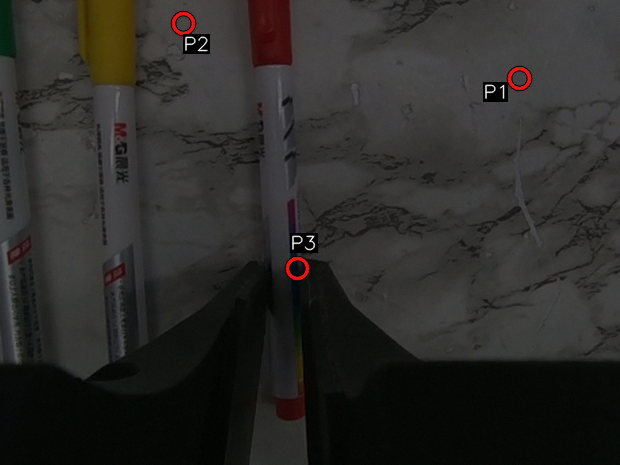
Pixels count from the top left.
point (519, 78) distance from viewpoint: 6.5 in.
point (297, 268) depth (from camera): 5.8 in.
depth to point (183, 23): 5.5 in.
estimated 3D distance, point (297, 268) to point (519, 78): 3.7 in.
